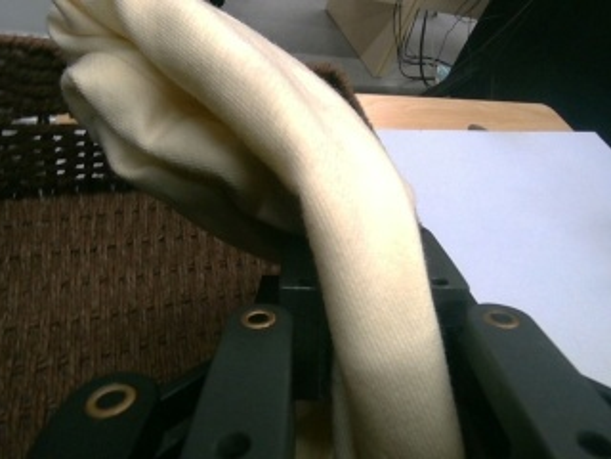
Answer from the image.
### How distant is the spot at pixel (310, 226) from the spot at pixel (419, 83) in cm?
It's about 209 centimeters.

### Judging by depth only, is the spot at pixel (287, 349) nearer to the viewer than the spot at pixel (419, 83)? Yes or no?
Yes.

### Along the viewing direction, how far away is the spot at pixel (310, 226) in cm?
About 8 centimeters.

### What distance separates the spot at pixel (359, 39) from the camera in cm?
Looks like 194 centimeters.

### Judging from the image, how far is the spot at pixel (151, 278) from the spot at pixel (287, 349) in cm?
25 centimeters or so.

